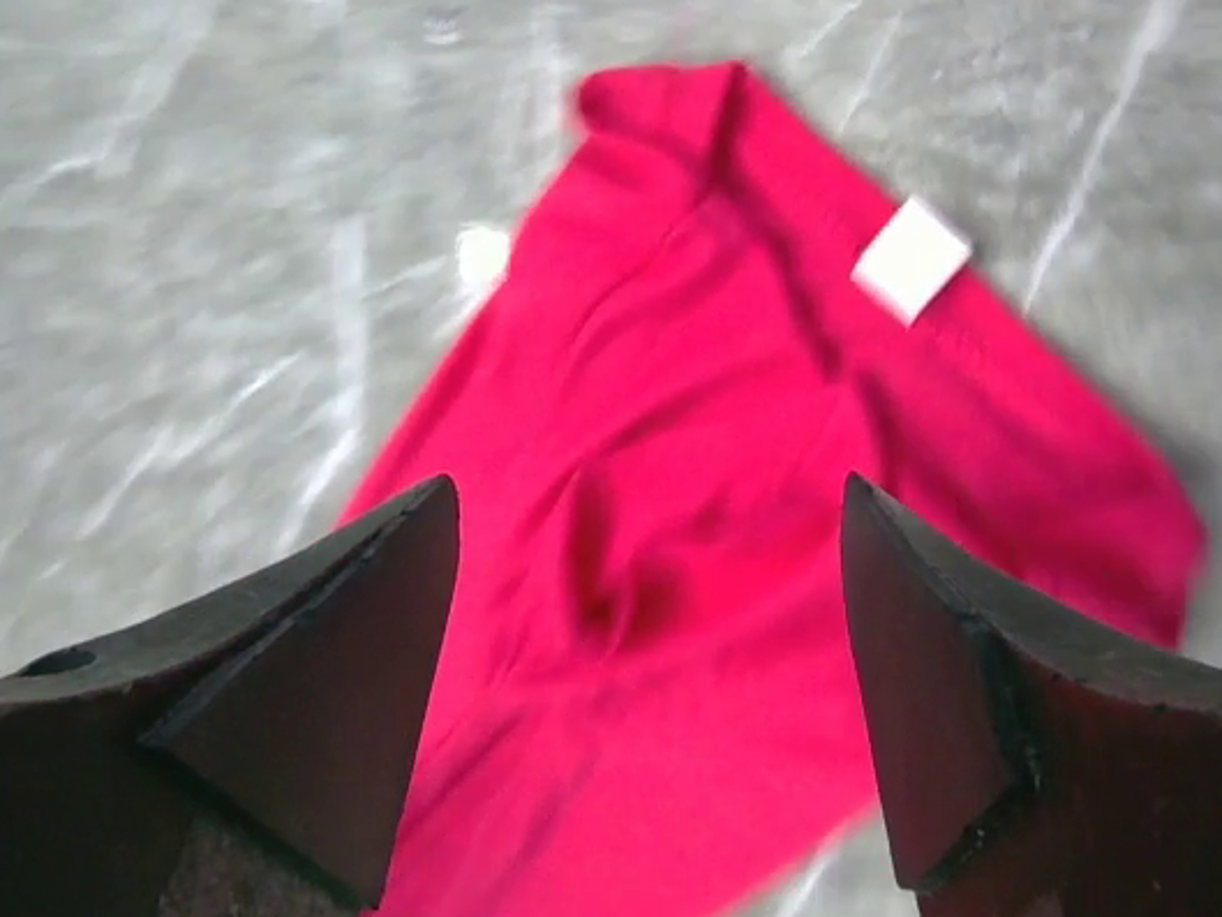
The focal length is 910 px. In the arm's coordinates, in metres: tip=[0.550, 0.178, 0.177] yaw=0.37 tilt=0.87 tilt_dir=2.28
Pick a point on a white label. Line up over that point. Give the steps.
White label: pixel (918, 252)
Spot straight below the gripper: (849, 410)
Gap right in the picture ≈ 0.022 m
Gap up in the picture ≈ 0.051 m
Picture right, in the arm's axes = (cos(yaw), sin(yaw)) = (cos(0.37), sin(0.37)) = (0.932, 0.362)
Picture up, in the arm's axes = (-sin(yaw), cos(yaw)) = (-0.362, 0.932)
Move = gap right × picture right + gap up × picture up = 0.022 × (0.932, 0.362) + 0.051 × (-0.362, 0.932) = (0.002, 0.055) m
Goal = tip + move = (0.550, 0.178) + (0.002, 0.055) = (0.552, 0.233) m
Length of the move = √(0.002² + 0.055²) = 0.055 m
Lined up before moving (within 0.02 m)? 0.055 ≥ 0.02, so no
